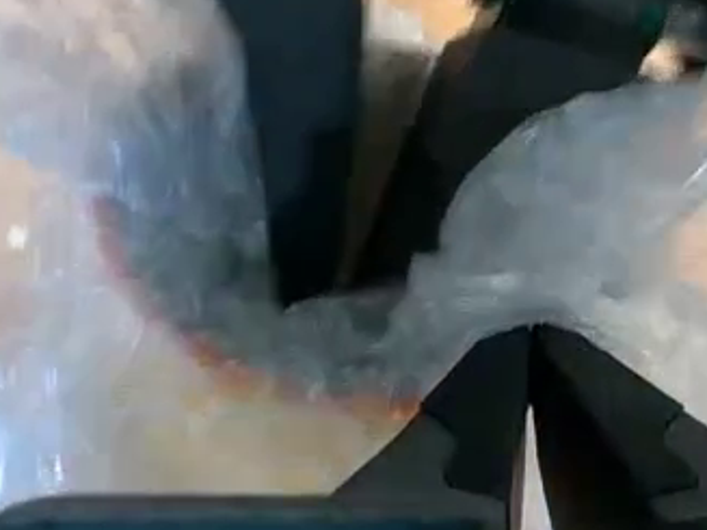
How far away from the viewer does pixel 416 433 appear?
0.069 metres

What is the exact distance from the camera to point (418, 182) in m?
0.127

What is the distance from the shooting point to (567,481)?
3.16 inches

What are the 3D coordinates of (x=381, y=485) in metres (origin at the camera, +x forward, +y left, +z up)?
(0.060, -0.003, -0.019)

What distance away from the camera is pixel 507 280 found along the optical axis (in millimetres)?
127

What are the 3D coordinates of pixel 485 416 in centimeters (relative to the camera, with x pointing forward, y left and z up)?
(7.2, -1.4, -1.6)

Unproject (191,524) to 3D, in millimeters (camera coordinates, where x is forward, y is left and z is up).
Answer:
(37, 8, -13)

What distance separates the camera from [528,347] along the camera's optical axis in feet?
0.307

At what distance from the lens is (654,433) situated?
0.066 m

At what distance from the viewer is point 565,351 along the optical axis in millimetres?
89

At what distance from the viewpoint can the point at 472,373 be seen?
0.275 feet

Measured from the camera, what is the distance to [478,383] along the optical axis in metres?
0.080
